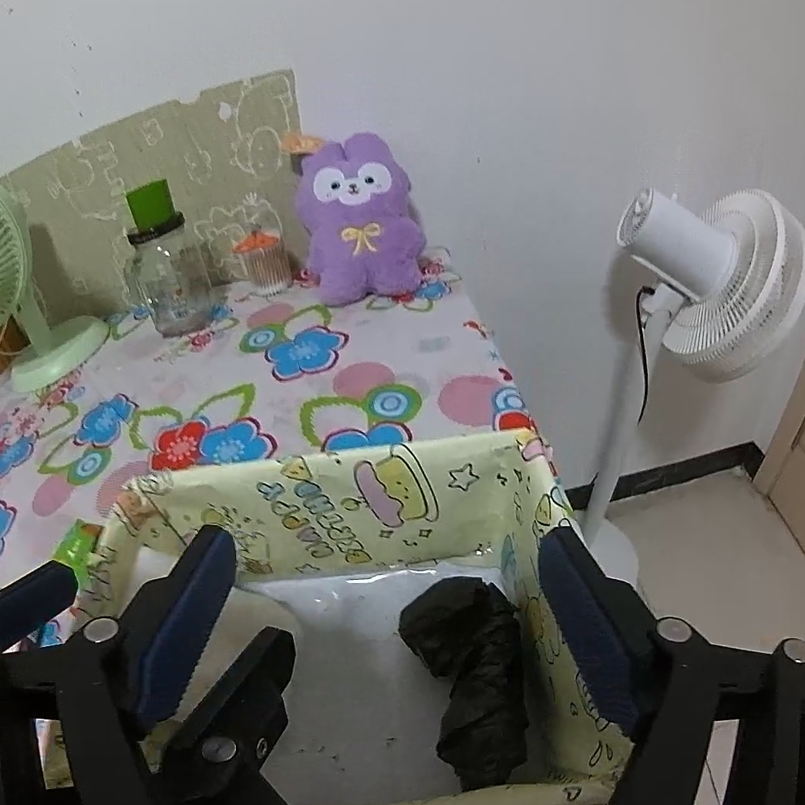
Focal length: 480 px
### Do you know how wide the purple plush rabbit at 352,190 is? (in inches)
4.7

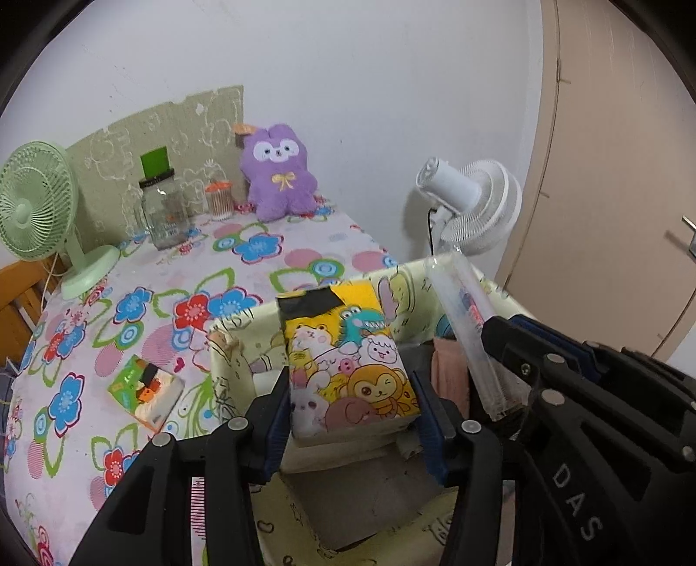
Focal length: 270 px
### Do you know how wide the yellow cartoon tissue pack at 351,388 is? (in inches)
1.8

